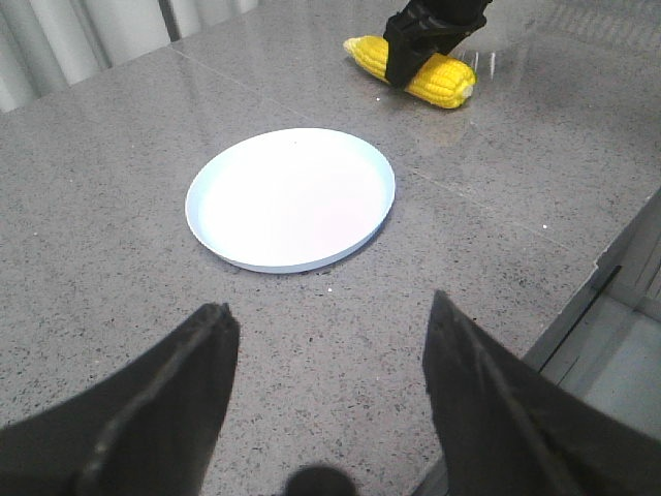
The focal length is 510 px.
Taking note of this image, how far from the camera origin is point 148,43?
0.73m

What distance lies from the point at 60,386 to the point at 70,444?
327 millimetres

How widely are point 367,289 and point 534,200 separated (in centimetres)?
17.1

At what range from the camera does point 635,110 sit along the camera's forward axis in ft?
1.70

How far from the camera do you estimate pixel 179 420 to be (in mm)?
87

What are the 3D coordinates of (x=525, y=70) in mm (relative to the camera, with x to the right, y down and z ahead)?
(226, -180, 595)

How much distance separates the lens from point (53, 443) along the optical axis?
65 mm

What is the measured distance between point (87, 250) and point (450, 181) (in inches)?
12.85

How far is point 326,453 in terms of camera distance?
0.30 metres

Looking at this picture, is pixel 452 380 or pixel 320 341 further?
pixel 320 341

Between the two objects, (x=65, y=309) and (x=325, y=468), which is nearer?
(x=325, y=468)

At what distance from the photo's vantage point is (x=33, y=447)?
2.54 inches

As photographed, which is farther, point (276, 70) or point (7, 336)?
point (276, 70)

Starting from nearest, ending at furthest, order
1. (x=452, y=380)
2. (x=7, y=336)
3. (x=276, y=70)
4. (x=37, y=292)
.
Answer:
(x=452, y=380), (x=7, y=336), (x=37, y=292), (x=276, y=70)

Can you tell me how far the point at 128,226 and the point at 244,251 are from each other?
0.12 metres

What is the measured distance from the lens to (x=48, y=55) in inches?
26.20

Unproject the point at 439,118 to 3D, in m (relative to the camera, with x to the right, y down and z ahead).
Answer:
(0.115, -0.114, 0.540)

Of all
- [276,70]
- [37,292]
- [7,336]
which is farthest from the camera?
[276,70]

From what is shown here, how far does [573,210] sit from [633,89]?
218mm

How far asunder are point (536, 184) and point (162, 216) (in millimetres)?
337

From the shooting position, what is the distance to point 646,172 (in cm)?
44.8

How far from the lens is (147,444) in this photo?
76 millimetres

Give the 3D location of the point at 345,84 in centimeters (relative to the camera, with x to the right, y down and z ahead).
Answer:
(1.7, -17.0, 61.3)
